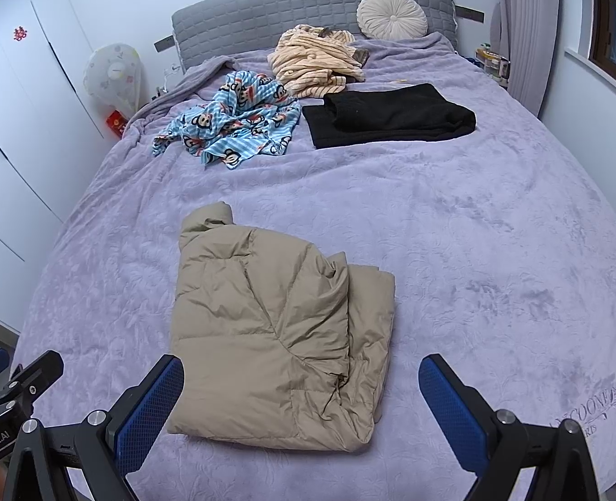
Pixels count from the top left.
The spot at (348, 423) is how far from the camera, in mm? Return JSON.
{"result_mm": 253}
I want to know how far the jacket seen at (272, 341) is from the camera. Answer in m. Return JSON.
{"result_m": 0.312}
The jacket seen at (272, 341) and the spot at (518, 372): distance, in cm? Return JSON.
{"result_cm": 37.2}
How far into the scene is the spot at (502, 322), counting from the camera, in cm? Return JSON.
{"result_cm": 35.8}
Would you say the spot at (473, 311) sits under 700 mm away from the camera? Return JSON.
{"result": true}
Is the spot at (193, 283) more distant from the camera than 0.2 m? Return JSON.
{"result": true}
